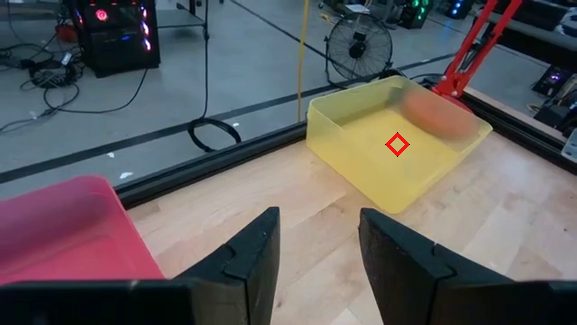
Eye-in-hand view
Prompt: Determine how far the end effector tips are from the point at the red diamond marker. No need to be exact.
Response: About 0.42 m

